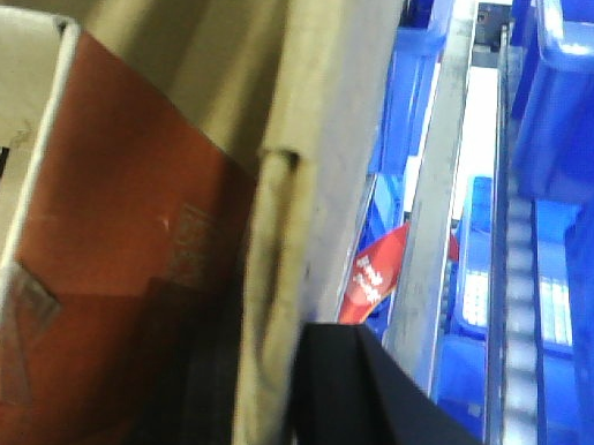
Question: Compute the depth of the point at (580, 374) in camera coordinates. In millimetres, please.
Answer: ~432 mm

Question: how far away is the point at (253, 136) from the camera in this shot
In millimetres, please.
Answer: ~271 mm

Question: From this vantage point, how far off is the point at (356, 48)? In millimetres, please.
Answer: ~102 mm

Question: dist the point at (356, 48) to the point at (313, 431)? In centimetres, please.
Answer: ~6.5 cm

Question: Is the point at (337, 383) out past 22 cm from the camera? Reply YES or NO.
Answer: NO

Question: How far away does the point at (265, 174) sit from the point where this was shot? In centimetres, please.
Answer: ~7.6 cm

